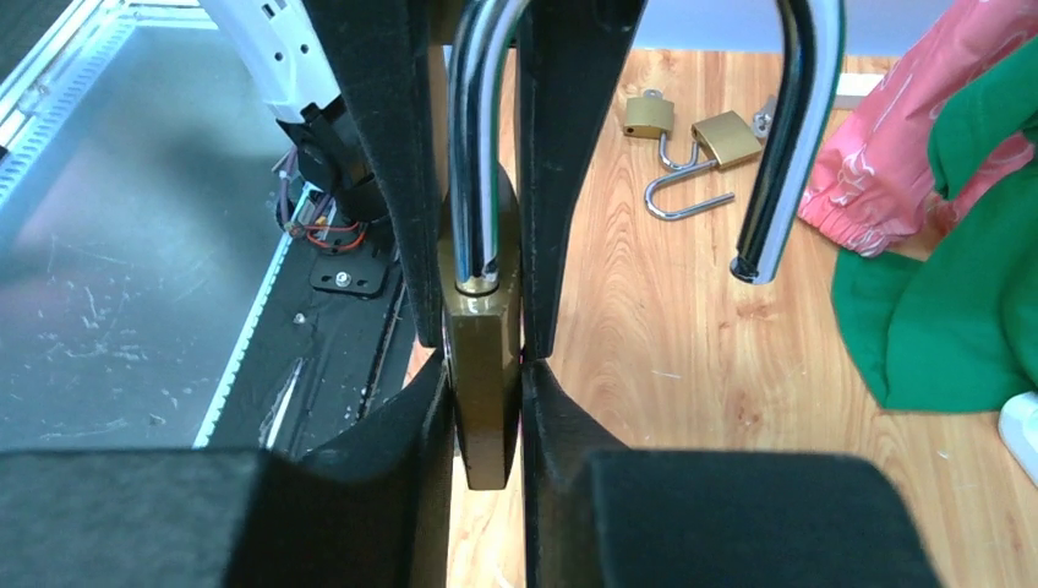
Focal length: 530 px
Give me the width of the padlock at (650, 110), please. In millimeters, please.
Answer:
48 millimeters
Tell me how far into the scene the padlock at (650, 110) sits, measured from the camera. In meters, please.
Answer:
0.533 meters
